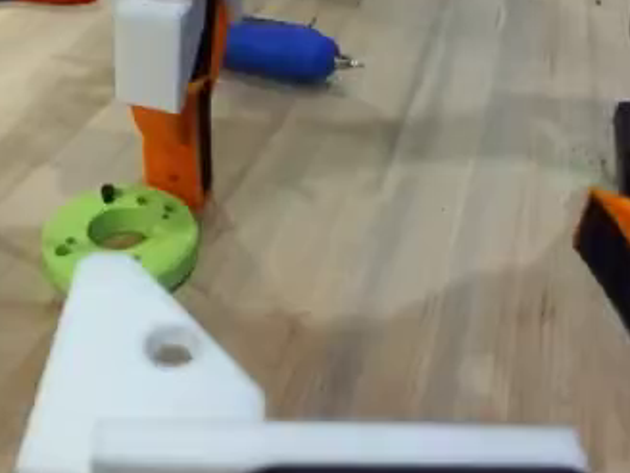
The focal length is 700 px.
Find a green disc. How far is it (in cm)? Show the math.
Location: (135, 222)
Endpoints: (42, 240), (198, 235)
Span in pixels = √((198 - 42)² + (240 - 235)²) = 156 px
True span ≈ 8.7 cm
Distance from the camera = focal length × true span / span in pixels = 700 × 8.7 / 156 = 39.0 cm
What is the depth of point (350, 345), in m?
0.365
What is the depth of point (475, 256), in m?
0.421
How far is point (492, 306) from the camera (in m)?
0.389
